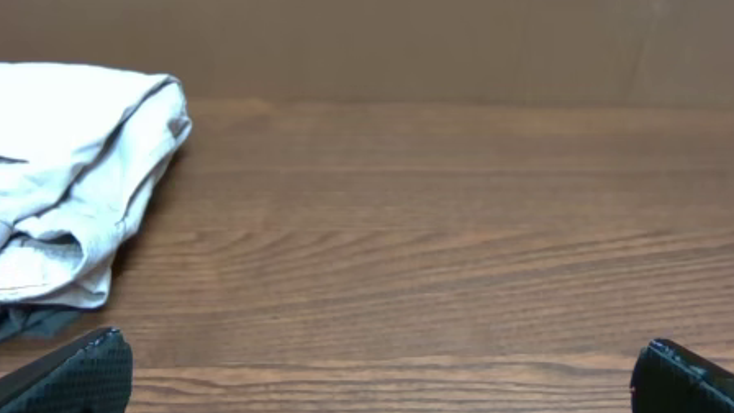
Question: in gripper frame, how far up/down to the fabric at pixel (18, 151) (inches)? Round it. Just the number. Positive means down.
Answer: 3

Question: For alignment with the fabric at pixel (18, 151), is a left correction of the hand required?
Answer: Yes.

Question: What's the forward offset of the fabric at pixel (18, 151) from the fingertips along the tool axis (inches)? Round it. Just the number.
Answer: 10

